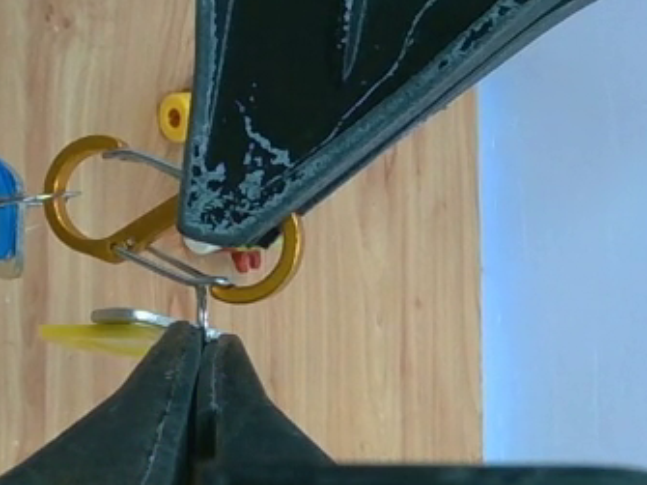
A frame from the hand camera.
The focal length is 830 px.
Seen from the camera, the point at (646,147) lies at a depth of 0.680 m.
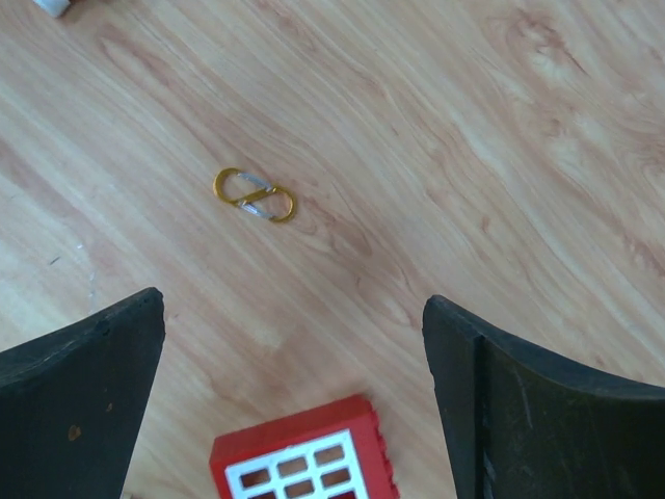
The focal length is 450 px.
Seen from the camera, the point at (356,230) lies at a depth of 0.282 m.
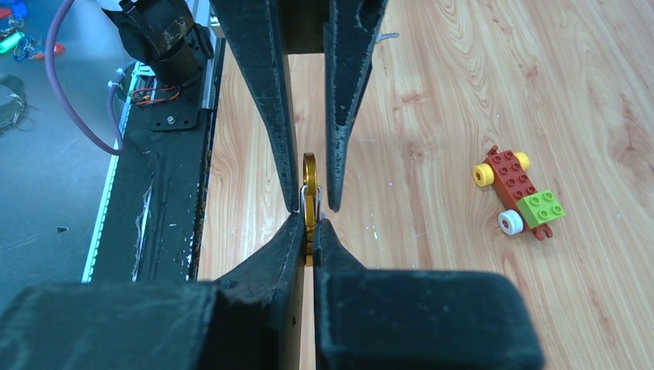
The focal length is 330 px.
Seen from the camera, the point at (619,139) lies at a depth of 0.429 m.
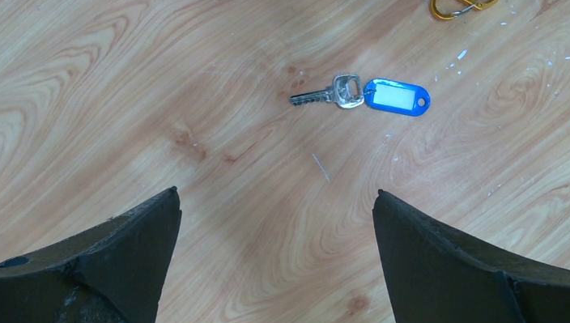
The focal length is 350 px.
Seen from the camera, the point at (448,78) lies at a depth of 0.256 m.
